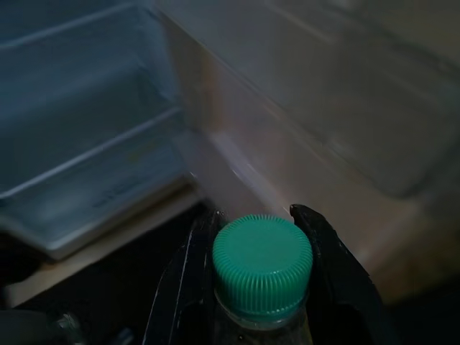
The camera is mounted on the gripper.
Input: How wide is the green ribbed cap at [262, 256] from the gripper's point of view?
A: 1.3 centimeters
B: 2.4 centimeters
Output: B
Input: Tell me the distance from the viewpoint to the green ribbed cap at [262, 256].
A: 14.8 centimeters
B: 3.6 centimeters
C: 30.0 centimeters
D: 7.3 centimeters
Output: D
